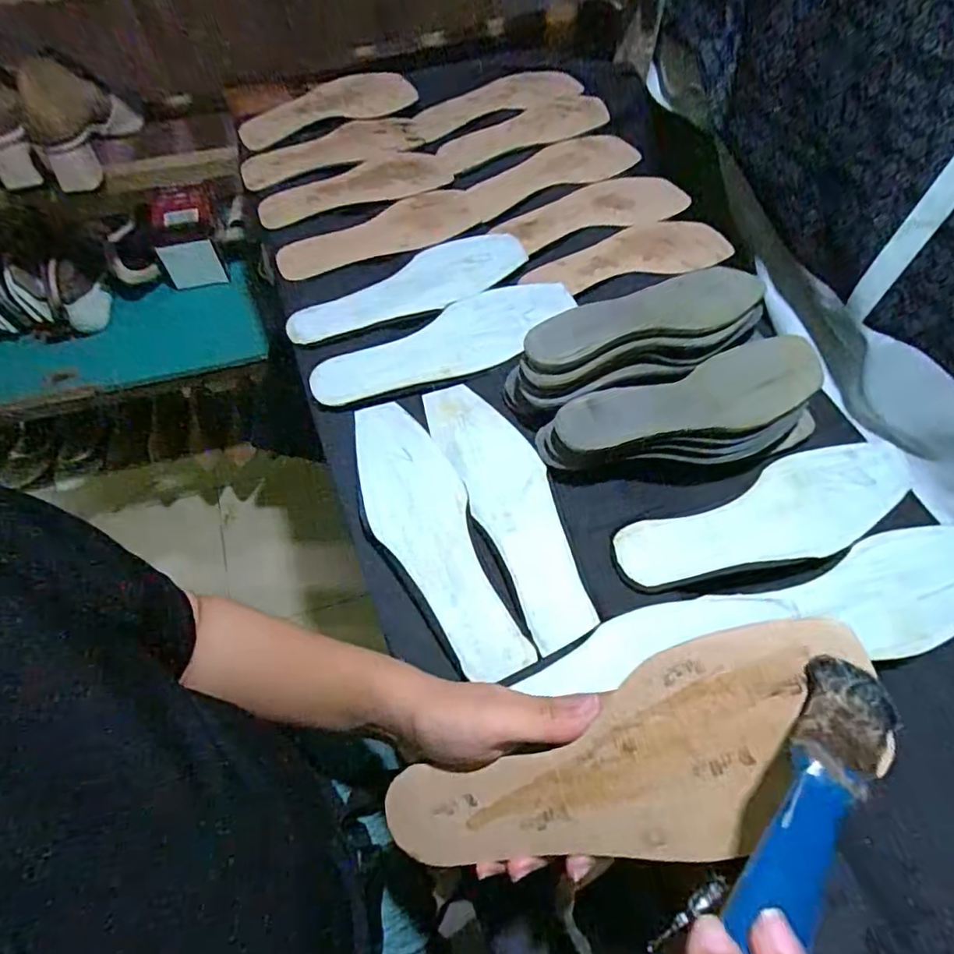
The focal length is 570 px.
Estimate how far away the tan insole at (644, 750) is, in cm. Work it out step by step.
Endpoints: (405, 852), (862, 644)
Real span ≈ 22.6 cm
Apparent span = √((862 − 405)² + (852 − 644)²) = 502 px
Distance = focal length × real span ÷ apparent span = 570 × 22.6 ÷ 502 = 25.7 cm
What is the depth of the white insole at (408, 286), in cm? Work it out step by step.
Endpoints: (293, 343), (520, 242)
Real span ≈ 26.3 cm
Apparent span = √((520 − 293)² + (343 − 242)²) = 248 px
Distance = focal length × real span ÷ apparent span = 570 × 26.3 ÷ 248 = 60.4 cm
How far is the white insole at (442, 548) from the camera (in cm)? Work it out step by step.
Endpoints: (373, 407), (492, 681)
Real span ≈ 24.5 cm
Apparent span = √((492 − 373)² + (681 − 407)²) = 299 px
Distance = focal length × real span ÷ apparent span = 570 × 24.5 ÷ 299 = 46.7 cm
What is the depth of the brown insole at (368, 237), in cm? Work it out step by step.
Endpoints: (277, 269), (471, 205)
Real span ≈ 23.3 cm
Apparent span = √((471 − 277)² + (269 − 205)²) = 204 px
Distance = focal length × real span ÷ apparent span = 570 × 23.3 ÷ 204 = 65.1 cm
